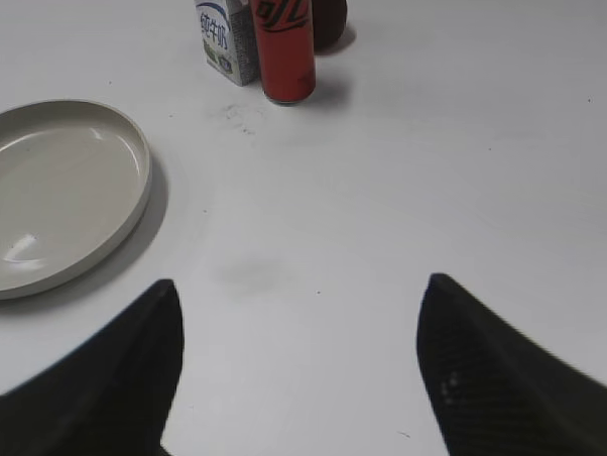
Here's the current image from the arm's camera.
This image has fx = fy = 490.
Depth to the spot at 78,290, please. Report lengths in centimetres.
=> 39 cm
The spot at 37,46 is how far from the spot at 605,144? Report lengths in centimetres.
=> 62 cm
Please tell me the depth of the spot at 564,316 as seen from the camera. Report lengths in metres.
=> 0.35 m
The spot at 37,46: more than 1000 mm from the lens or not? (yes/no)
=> no
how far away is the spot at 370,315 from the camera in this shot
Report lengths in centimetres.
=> 36 cm
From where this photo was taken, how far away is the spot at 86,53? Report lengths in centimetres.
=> 57 cm
